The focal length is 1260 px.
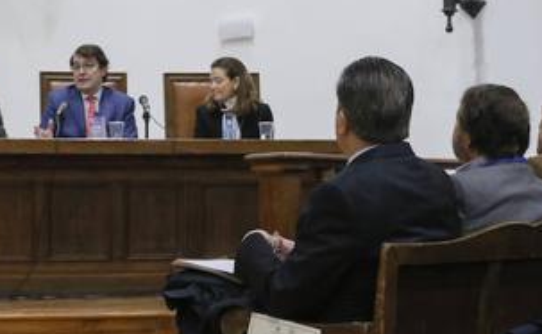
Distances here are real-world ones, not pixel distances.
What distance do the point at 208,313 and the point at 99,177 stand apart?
2953 millimetres

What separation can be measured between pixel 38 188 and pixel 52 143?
249 mm

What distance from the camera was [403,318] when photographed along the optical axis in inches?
116

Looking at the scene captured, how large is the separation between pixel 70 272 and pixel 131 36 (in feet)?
11.3

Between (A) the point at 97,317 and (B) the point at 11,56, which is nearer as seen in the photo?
(A) the point at 97,317

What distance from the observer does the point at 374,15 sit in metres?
8.10

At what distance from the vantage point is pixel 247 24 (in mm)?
8643

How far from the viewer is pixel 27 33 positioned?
9.31 meters

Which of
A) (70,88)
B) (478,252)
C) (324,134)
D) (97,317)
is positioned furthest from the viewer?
(324,134)

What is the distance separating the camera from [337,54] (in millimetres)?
8271

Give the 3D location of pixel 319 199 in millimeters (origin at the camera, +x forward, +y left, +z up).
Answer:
(2949, -112, -75)

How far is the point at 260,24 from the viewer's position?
8.62m

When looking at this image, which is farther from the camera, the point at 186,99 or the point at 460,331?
the point at 186,99

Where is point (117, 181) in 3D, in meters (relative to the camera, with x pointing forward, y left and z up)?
(6.06, 0.75, -0.07)

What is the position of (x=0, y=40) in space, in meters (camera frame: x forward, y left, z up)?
(9.16, 1.99, 0.94)

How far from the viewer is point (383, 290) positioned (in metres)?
2.85

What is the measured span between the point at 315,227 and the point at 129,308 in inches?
104

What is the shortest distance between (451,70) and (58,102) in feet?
7.96

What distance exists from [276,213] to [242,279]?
1100mm

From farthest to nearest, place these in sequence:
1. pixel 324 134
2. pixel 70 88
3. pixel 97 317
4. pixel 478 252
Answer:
pixel 324 134 > pixel 70 88 > pixel 97 317 > pixel 478 252

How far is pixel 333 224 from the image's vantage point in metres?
2.91

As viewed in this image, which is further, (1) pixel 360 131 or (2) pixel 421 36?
(2) pixel 421 36

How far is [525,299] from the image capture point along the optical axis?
3.30 m
